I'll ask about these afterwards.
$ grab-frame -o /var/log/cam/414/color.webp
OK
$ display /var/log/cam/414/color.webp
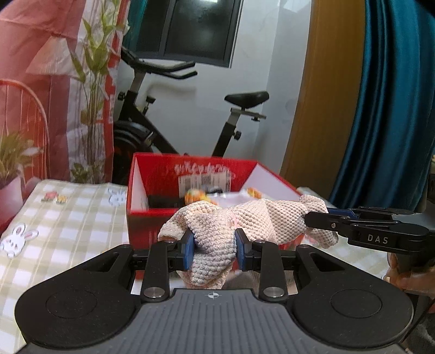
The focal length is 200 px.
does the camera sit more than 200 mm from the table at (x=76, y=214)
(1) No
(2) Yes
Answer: 2
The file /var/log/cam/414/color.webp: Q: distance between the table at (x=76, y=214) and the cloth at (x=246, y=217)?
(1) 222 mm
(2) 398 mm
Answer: 2
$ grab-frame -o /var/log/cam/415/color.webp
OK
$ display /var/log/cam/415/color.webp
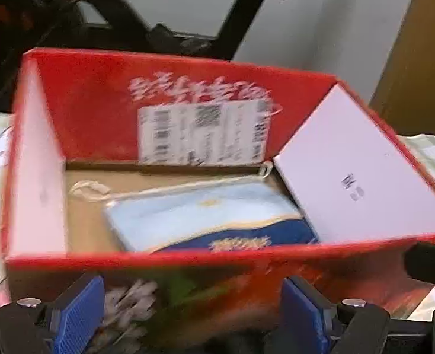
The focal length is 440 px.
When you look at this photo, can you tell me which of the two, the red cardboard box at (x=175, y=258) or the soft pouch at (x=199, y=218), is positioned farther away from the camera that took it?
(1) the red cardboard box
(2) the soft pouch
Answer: 2
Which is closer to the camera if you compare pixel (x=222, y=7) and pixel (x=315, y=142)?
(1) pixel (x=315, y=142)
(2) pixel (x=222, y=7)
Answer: 1
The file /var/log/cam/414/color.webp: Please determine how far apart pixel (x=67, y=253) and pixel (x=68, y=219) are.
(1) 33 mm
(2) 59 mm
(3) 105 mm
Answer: 3
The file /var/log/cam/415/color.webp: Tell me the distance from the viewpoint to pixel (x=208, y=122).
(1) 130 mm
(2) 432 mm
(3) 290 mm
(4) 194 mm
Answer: 2
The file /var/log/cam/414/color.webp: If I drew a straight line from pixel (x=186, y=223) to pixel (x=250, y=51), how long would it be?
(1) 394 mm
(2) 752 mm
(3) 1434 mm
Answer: 3
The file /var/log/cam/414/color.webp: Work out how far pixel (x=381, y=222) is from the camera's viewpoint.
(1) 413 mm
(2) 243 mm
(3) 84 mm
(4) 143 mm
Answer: 4
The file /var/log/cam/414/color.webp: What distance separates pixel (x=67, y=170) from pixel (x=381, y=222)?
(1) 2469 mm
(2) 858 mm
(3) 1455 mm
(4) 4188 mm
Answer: 2
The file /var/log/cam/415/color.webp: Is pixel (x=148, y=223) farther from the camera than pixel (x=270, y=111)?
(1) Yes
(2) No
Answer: 2
